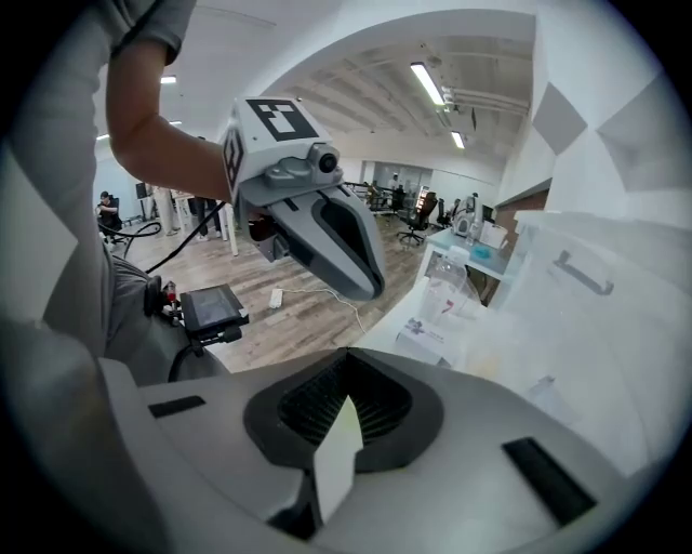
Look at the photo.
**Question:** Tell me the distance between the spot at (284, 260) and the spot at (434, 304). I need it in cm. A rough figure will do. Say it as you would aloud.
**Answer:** two hundred eight centimetres

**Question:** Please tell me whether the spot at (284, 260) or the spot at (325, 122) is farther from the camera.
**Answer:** the spot at (325, 122)

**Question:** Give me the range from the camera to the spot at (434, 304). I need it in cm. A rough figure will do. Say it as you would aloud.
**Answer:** thirty-one centimetres

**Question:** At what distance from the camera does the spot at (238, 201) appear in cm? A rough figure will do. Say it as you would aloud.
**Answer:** eleven centimetres

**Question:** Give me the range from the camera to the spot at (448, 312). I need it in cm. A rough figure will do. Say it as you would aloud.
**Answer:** thirty-one centimetres

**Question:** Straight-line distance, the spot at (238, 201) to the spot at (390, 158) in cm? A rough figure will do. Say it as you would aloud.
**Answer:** five hundred eighty-nine centimetres

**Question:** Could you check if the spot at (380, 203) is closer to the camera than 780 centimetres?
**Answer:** yes

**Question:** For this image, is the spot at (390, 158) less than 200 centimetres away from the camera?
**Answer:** no

